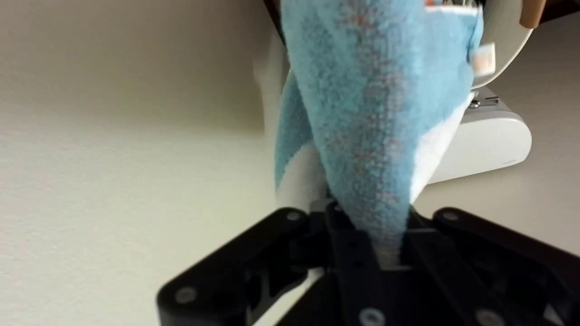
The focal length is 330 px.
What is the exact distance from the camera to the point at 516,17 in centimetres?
68.4

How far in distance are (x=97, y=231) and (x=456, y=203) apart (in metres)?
0.93

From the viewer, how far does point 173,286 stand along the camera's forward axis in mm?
87

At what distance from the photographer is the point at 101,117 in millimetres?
458

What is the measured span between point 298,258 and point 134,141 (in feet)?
1.49

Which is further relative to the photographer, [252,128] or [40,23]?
[252,128]

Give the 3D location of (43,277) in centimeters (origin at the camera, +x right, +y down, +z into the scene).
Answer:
(-25.3, 11.6, 33.9)

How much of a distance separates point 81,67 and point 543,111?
4.169 feet

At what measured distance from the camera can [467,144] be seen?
2.921 feet

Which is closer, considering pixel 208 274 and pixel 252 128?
pixel 208 274

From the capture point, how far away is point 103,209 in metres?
0.42

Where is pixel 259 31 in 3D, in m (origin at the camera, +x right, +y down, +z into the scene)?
(-0.117, -0.476, 1.198)

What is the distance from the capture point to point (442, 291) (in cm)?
7.9

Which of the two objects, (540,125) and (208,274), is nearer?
(208,274)

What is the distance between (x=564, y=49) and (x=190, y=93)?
53.48 inches

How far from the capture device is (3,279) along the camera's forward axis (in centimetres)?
30.9

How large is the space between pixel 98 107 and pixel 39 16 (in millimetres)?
123

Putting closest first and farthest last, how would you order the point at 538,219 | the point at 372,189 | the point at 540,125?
the point at 372,189 < the point at 538,219 < the point at 540,125

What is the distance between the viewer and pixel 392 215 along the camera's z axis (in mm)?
123

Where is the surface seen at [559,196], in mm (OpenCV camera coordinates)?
(709, 87, 882)

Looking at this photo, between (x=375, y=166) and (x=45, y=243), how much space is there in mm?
380

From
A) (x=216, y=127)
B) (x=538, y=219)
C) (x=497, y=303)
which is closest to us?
(x=497, y=303)

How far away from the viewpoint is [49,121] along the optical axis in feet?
1.27
